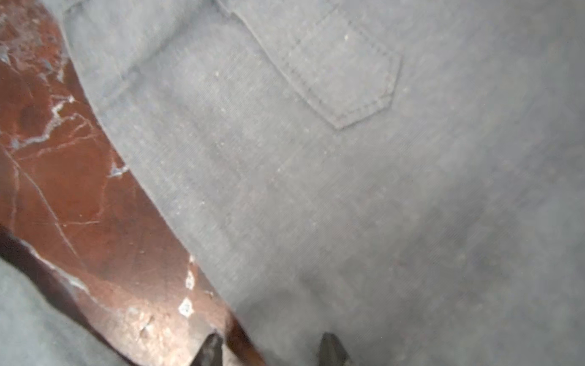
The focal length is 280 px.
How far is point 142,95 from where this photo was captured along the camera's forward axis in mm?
99

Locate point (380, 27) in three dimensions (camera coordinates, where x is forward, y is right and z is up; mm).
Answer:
(94, 28, 47)

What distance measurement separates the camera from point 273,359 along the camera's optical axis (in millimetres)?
96

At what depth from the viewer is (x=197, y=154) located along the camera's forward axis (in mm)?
98

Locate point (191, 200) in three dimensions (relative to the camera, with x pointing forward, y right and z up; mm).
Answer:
(98, -36, -6)

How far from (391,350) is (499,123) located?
7.2 cm

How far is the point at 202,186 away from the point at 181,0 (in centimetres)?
6.1

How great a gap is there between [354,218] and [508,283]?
0.155 ft

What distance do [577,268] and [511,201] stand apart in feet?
0.077

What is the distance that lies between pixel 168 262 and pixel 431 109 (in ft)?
0.332

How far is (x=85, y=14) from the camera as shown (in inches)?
3.89

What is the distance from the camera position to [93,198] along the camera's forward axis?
0.339 ft

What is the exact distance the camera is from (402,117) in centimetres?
9.4

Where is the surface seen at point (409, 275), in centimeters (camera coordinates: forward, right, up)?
(9.2, 3.6, -2.7)

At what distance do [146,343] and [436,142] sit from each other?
0.120m

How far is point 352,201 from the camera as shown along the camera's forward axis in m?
0.094

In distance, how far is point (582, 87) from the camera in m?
0.090

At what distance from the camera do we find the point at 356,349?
0.303 feet
